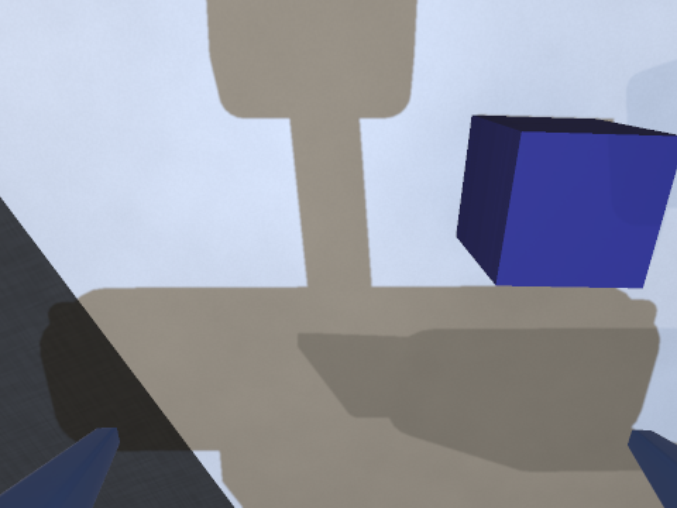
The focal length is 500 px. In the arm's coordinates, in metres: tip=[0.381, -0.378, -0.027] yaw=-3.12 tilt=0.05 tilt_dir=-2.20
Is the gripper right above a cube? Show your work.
Cube: pixel (564, 199)
Going straight down, the gripper lands at: (353, 307)
Gap right in the image ~ 0.044 m
Gap up in the image ~ 0.046 m
Image right, in the arm's axes = (cos(yaw), sin(yaw)) = (cos(-3.12), sin(-3.12)) = (-1.000, -0.022)
Image up, in the arm's axes = (-sin(yaw), cos(yaw)) = (0.022, -1.000)
Move = gap right * image right + gap up * image up = 0.044 * (-1.000, -0.022) + 0.046 * (0.022, -1.000) = (-0.043, -0.047) m
Goal = tip + move = (0.381, -0.378) + (-0.043, -0.047) = (0.338, -0.425) m
Distance to move = sqrt((-0.043)**2 + (-0.047)**2) = 0.064 m
Lined up (within 0.02 m)? 0.064 >= 0.02, so no
